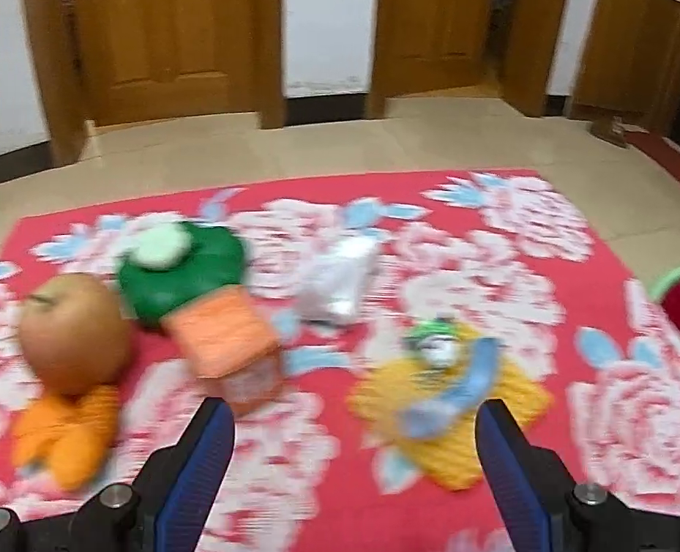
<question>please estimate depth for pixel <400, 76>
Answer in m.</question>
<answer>2.083</answer>
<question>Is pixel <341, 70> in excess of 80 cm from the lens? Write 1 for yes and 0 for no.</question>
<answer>1</answer>
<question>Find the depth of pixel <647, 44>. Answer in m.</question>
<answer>1.863</answer>
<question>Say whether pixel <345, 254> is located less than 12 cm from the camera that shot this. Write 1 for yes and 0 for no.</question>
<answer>0</answer>
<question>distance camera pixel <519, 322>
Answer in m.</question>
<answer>0.288</answer>
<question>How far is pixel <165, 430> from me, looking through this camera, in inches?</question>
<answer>8.6</answer>
